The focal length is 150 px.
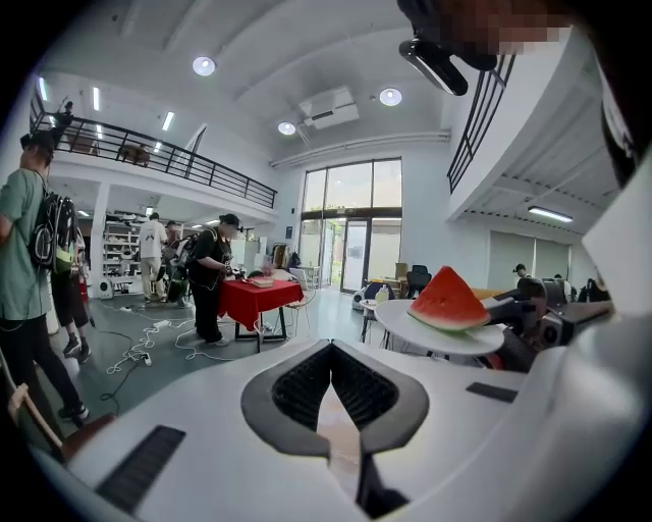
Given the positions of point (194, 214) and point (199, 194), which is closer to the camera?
point (199, 194)

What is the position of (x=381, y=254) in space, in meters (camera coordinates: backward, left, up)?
(-4.390, -1.525, 0.289)

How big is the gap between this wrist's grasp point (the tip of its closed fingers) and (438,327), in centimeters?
9.8

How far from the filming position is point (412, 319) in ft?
0.518

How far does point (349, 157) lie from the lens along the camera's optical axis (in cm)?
452.0

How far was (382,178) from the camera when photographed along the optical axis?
169.70 inches

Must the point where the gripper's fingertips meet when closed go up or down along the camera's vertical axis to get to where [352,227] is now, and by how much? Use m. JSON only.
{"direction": "up", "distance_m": 1.207}

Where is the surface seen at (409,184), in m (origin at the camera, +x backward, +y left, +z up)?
(-3.786, -2.233, 2.253)

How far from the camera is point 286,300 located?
66.47 inches

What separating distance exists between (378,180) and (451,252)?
296.7cm

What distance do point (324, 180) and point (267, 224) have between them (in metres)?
2.776

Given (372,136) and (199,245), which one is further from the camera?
(372,136)

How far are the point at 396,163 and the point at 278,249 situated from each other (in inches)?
183.77

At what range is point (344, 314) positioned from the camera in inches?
123.64

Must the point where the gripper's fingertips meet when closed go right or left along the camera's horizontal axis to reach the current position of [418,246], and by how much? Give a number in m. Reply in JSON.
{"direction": "right", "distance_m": 2.319}

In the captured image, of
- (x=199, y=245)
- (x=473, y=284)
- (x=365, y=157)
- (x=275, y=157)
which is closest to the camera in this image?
(x=199, y=245)

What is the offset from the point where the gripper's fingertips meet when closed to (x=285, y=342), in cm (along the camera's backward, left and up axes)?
(-170.9, 56.3, -94.1)

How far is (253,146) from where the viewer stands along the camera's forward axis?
437.8cm

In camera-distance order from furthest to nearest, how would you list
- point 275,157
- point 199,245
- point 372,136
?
point 275,157
point 372,136
point 199,245

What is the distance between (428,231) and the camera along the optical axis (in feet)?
11.808

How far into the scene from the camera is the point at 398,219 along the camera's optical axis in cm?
415.8

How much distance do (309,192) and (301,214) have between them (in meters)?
0.958

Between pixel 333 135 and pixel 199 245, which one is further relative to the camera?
pixel 333 135

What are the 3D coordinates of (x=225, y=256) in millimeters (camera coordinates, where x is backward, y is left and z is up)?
(-1471, 1103, 84)

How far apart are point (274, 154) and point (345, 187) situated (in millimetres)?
3194

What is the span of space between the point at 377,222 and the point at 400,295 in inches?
88.27

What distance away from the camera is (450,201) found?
2.962 meters
